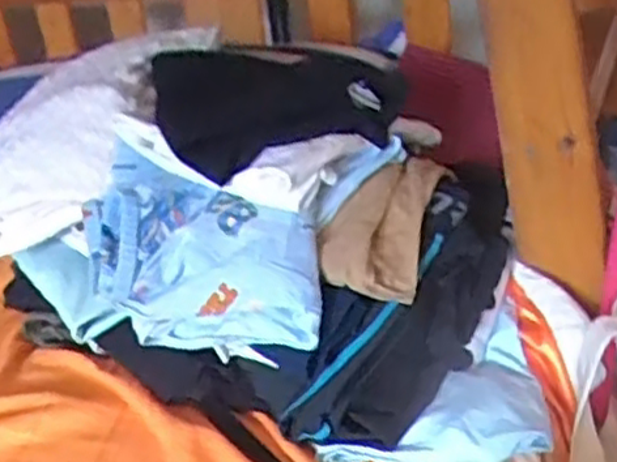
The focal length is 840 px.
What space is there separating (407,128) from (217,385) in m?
0.271

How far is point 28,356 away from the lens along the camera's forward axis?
2.453 feet

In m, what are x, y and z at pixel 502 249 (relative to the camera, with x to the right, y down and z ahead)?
(0.153, 0.015, 0.663)

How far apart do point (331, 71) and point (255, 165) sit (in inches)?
4.09

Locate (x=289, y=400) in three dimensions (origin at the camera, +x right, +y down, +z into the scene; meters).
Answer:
(-0.014, 0.121, 0.598)

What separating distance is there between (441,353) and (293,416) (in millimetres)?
122

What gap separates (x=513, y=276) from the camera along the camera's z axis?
27.00 inches

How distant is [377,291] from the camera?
58.0 cm

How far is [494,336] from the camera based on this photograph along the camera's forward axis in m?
0.666

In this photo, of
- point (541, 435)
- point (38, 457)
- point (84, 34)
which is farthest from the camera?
point (84, 34)

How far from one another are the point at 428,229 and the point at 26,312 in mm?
406

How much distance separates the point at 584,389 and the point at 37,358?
460mm

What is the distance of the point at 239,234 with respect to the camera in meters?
0.577

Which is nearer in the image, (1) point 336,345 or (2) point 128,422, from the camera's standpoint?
(1) point 336,345

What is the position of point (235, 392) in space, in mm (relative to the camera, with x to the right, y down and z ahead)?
(-55, 123, 636)

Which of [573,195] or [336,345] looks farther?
[573,195]

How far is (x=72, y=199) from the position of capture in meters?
0.635

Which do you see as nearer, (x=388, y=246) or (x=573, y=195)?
(x=388, y=246)

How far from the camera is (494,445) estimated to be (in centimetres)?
57.3

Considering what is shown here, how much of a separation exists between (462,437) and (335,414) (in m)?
0.088

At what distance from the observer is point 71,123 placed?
669 millimetres

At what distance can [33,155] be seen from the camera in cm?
65.9

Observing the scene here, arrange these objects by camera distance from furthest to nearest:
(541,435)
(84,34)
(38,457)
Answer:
(84,34), (38,457), (541,435)
